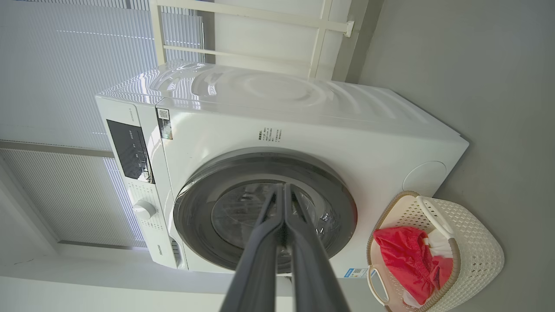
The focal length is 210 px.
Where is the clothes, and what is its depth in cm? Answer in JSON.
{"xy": [403, 255], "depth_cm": 50.0}
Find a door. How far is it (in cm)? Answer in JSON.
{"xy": [195, 207], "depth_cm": 50.7}
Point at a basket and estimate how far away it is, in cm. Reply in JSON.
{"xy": [477, 247], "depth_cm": 33.9}
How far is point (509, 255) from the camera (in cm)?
35.8
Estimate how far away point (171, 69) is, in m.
0.617
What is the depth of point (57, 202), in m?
1.699
